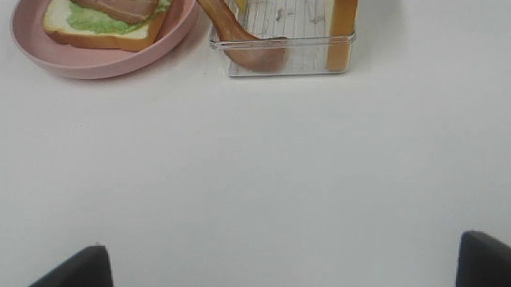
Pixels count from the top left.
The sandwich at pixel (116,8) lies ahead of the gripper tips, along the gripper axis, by 413 mm.
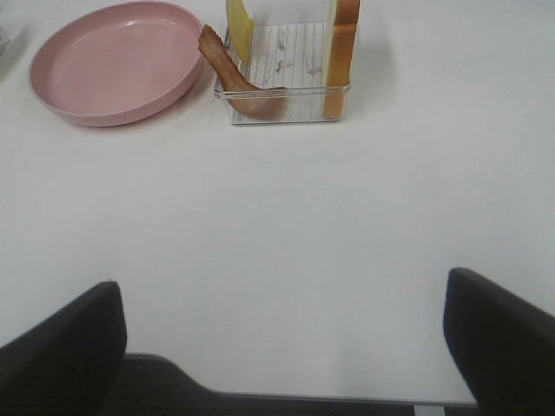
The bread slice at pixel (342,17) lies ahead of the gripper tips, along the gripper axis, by 280 mm.
